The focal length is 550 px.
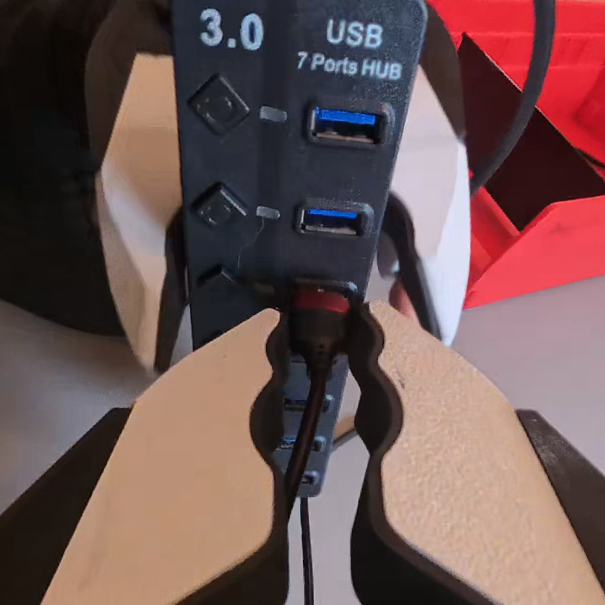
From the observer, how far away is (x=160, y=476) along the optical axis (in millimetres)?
80

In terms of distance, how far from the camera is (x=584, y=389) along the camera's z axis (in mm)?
339

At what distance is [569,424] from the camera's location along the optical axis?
1.044 feet

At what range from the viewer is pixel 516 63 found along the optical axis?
0.482 meters

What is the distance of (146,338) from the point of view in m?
0.136

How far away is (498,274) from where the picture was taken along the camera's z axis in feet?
1.072

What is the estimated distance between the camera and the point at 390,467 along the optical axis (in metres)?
0.080

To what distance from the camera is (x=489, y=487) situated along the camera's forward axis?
7.6 cm
